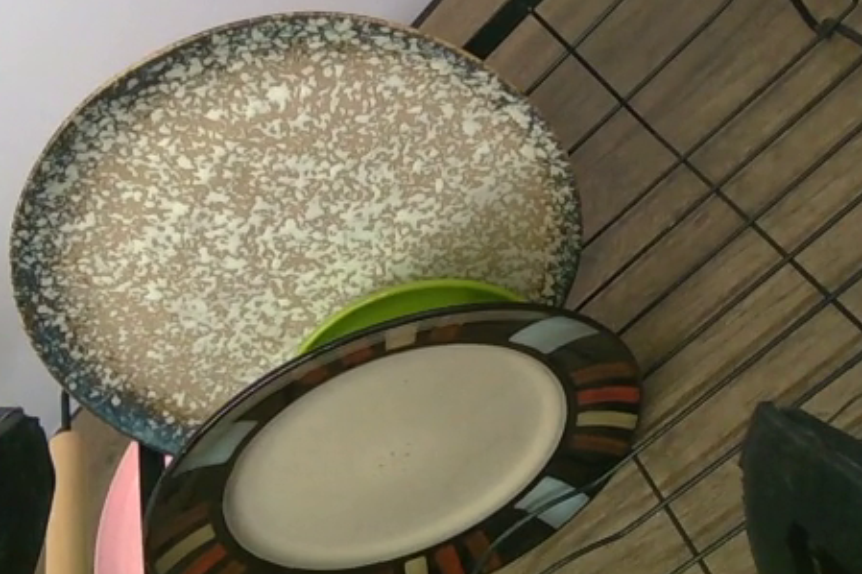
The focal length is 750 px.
The speckled plate at [290, 166] is positioned to the gripper's left.
Ignoring sideways offset, the speckled plate at [290, 166] is ahead of the fingertips along the gripper's pointing direction by 9.7 inches.
